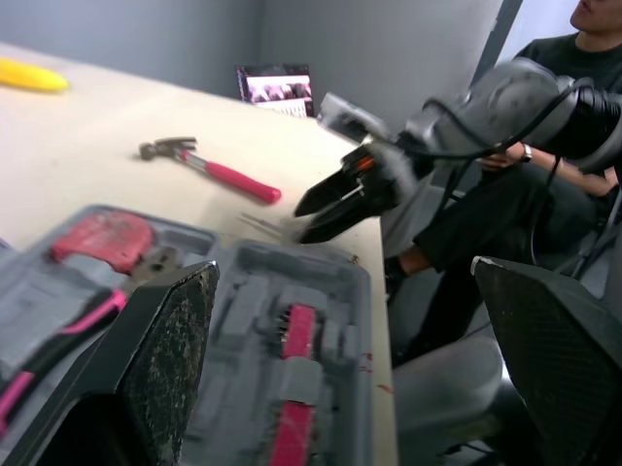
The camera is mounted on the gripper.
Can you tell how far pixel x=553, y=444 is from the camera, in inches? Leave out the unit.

2.8

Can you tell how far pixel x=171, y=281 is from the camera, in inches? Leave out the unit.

3.1

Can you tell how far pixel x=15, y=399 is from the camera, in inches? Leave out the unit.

7.0

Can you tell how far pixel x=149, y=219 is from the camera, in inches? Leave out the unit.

12.3

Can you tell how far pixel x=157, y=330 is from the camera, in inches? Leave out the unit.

2.6

